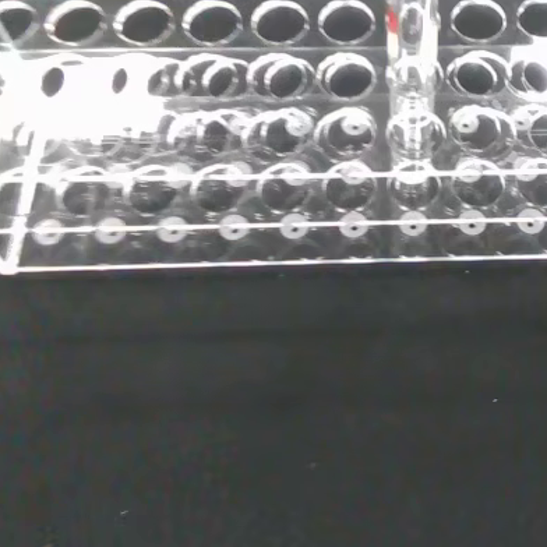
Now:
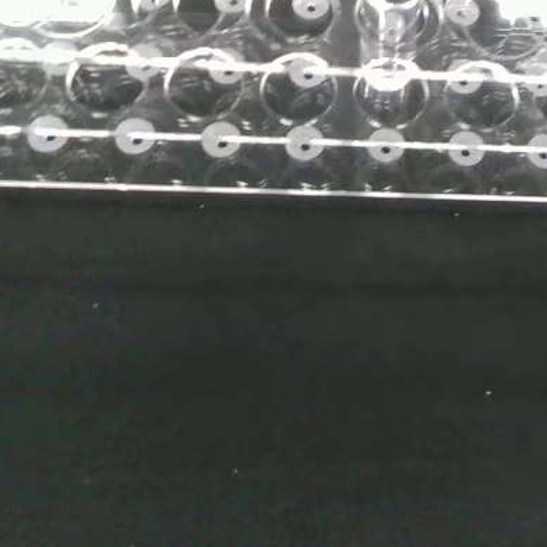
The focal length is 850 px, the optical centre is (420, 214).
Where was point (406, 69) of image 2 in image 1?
[425, 168]
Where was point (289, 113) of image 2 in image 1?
[342, 204]
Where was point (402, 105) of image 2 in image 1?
[424, 192]
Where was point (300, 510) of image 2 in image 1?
[365, 489]
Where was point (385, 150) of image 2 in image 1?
[413, 226]
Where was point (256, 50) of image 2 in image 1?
[318, 163]
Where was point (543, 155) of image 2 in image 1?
[530, 224]
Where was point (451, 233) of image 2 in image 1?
[464, 285]
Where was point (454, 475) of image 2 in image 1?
[475, 460]
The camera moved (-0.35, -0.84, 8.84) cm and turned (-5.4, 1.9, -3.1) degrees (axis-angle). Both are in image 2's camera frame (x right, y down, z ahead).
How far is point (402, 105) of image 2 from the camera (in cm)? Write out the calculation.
Same point in image 1: (424, 192)
Lens distortion: small
With the camera's turn undone = (424, 192) rotated by (5.4, -1.9, 3.1) degrees = (399, 111)
Shift in y = 111 − 105 = 6 px, too small to triangulate
Depth by eye ≈ 22.1 cm
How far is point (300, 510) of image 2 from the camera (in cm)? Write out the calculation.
Same point in image 1: (365, 489)
Lens distortion: small
With the camera's turn undone = (365, 489) rotated by (5.4, -1.9, 3.1) degrees = (326, 400)
Shift in y = 400 − 510 = -110 px
Pixels from centre = 400 − 214 = 186 px
Depth = (focal length × move down − pixels from centre × move ahead) ÷ shift = (850 × (-0.84) − 186 × 8.84) ÷ (-110) = (-714 − 1644.24) ÷ (-110) = -2358.24 ÷ (-110) = 21.4 cm
